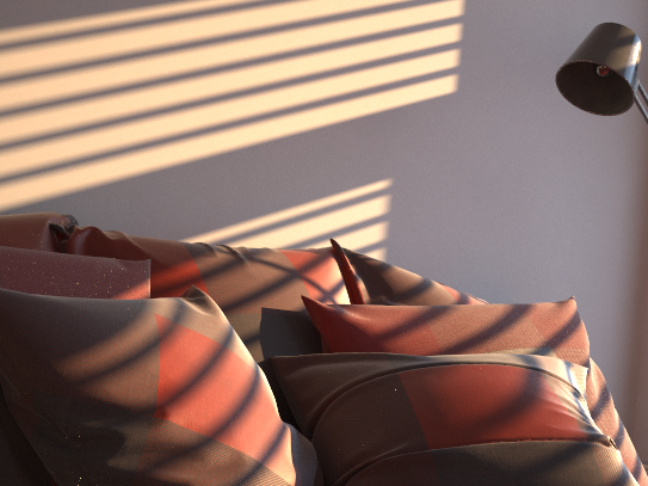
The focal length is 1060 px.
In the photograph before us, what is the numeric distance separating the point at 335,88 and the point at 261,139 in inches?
10.1

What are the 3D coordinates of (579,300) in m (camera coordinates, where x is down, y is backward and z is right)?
(0.18, -3.23, 0.79)

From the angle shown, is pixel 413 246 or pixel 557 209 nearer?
pixel 413 246

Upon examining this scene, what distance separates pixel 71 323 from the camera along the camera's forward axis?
1.57 metres

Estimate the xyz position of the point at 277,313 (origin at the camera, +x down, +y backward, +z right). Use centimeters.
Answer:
(15, -218, -10)

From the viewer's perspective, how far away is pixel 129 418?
1525mm

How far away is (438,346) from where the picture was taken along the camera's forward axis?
217 cm

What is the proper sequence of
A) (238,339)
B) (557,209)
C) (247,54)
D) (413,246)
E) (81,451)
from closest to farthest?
(81,451), (238,339), (247,54), (413,246), (557,209)

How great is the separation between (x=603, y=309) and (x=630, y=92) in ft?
3.21

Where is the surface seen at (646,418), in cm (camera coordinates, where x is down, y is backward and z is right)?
(57, -335, 104)

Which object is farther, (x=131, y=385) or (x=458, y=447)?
(x=458, y=447)

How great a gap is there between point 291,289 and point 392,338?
254 millimetres

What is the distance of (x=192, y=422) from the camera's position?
1564mm

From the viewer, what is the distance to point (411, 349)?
2.15 metres

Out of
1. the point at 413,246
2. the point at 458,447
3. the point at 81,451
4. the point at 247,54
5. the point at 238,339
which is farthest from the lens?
the point at 413,246

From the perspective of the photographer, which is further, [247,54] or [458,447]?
[247,54]

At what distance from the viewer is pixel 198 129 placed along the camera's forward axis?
8.25ft

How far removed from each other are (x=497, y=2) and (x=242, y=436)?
182 cm

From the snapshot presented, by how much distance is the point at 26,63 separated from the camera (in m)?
2.29

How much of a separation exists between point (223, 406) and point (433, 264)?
136cm

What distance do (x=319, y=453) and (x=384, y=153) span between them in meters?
1.15

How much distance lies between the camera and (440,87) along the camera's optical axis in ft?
9.54

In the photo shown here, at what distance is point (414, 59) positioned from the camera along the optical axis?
112 inches
